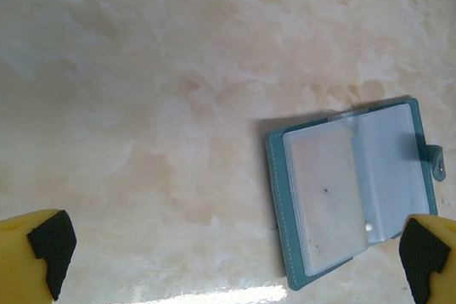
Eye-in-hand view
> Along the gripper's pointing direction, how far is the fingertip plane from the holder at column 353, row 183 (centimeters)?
The holder at column 353, row 183 is 12.3 cm ahead.
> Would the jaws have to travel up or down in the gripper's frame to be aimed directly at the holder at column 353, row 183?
You'd move down.
